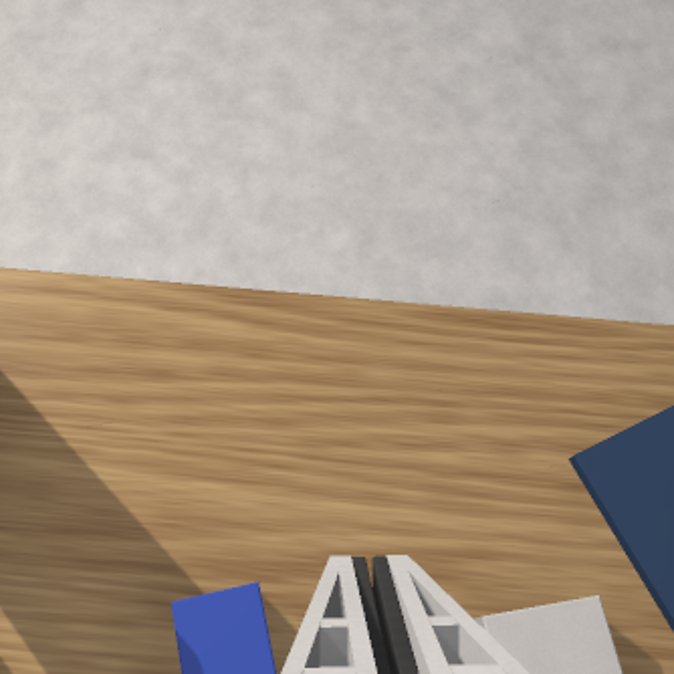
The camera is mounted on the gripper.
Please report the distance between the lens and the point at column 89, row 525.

372 mm

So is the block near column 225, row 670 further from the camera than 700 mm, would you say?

no

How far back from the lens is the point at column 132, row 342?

404 mm

